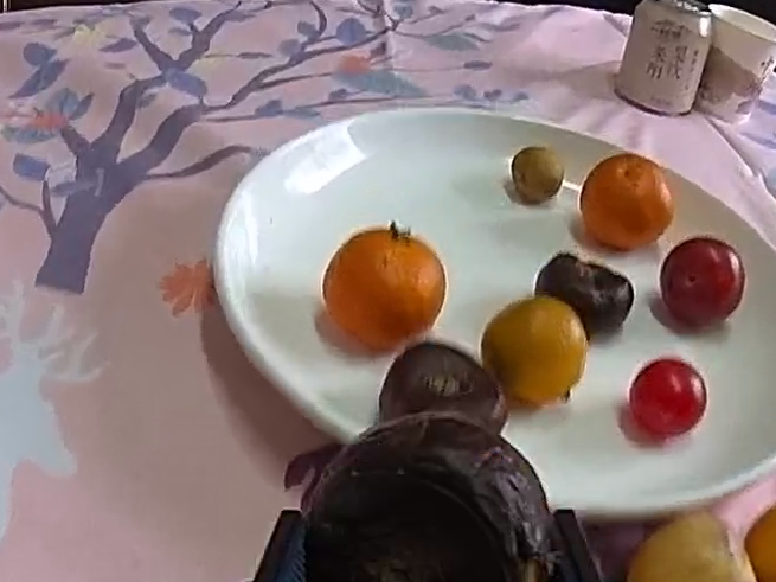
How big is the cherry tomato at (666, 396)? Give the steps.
Real size ≈ 2.8 cm
Edge pixels: (651, 362), (683, 433)
Apparent size = √((683 - 651)² + (433 - 362)²) = 78 px
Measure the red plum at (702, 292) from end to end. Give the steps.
Real size ≈ 4.1 cm
Edge pixels: (702, 236), (702, 331)
Apparent size = 331 - 236 = 95 px
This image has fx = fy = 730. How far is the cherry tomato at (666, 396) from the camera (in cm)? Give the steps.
Distance = focal length · real size / apparent size = 730 · 2.8 / 78 = 26.2 cm
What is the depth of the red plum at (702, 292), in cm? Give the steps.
Distance = focal length · real size / apparent size = 730 · 4.1 / 95 = 31.5 cm
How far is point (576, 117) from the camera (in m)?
0.49
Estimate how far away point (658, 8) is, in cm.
49.1
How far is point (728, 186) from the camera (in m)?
0.45
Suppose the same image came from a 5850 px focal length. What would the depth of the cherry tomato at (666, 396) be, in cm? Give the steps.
Distance = focal length · real size / apparent size = 5850 · 2.8 / 78 = 210.0 cm
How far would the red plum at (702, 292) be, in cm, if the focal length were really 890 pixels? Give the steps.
Distance = focal length · real size / apparent size = 890 · 4.1 / 95 = 38.4 cm
